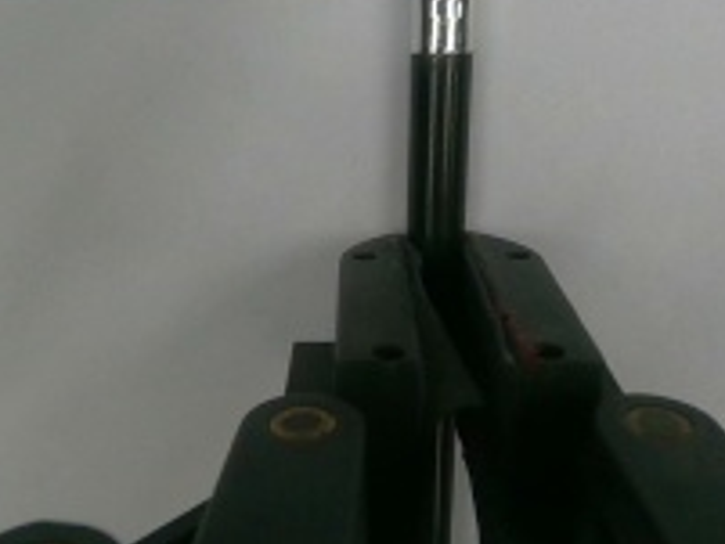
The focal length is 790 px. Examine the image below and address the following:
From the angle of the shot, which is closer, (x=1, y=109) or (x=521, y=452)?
(x=521, y=452)

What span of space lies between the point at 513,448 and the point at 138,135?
6.1 centimetres

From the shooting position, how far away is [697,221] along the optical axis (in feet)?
0.34

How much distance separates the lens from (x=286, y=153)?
4.01 inches

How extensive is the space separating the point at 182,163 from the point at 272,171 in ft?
0.04

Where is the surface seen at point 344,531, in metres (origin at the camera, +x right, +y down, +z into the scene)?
(-0.001, 0.019, 0.059)

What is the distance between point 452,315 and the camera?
91 millimetres

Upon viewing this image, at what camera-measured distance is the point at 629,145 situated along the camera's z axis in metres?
0.10

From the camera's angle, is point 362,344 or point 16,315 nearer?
point 362,344

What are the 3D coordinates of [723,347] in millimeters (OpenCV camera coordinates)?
(50, 11, 109)

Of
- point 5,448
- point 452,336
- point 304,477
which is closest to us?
point 304,477

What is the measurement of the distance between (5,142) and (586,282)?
0.08 meters

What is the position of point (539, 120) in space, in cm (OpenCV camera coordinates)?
(2.3, -2.0, 10.1)

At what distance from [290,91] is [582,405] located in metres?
0.05

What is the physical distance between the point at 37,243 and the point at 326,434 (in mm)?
56

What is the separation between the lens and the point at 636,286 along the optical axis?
0.11 m

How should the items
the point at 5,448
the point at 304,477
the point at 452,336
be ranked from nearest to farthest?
1. the point at 304,477
2. the point at 452,336
3. the point at 5,448

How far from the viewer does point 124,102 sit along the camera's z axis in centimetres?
10.0

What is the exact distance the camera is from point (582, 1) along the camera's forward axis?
0.318 feet

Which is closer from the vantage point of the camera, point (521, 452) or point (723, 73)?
point (521, 452)

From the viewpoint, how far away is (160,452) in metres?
0.11

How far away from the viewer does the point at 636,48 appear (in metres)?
0.10

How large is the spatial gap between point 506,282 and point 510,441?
1.7 centimetres
